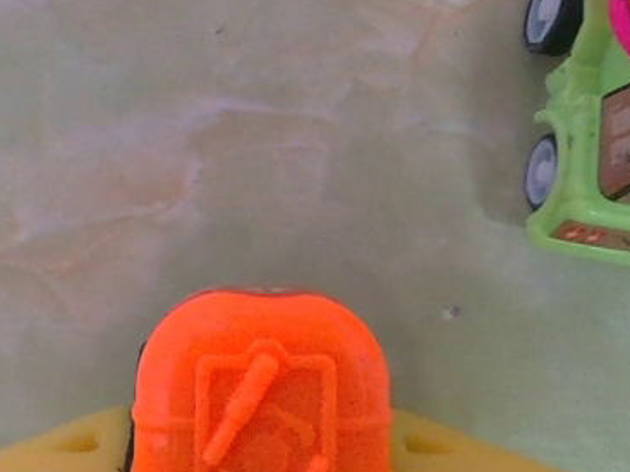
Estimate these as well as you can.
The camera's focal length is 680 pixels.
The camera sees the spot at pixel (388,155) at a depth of 4 inches.
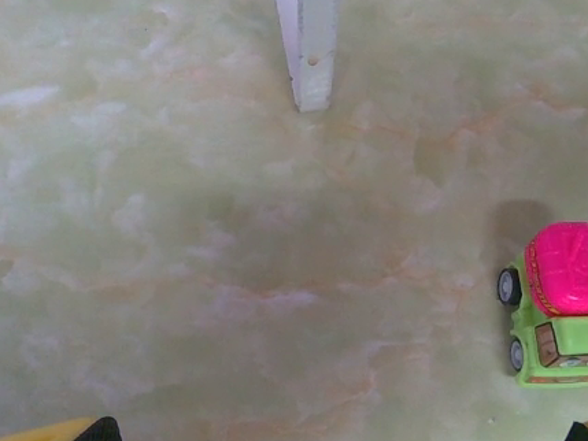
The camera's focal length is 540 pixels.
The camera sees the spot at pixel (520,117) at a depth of 8 inches.
